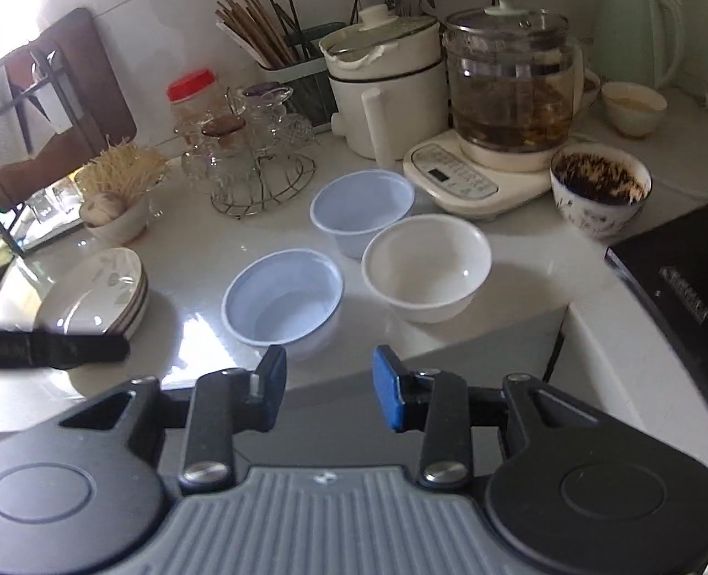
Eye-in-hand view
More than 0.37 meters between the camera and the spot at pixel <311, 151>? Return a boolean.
True
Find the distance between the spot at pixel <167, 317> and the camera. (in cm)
Its depth is about 44.6 centimeters.
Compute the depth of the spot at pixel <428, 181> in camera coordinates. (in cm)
Close to 46.6 centimeters.
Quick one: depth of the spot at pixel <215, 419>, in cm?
Estimated at 7.2 centimeters.
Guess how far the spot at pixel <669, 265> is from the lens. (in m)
About 0.330 meters.
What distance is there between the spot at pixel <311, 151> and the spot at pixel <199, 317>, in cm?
They're about 34.8 centimeters apart.
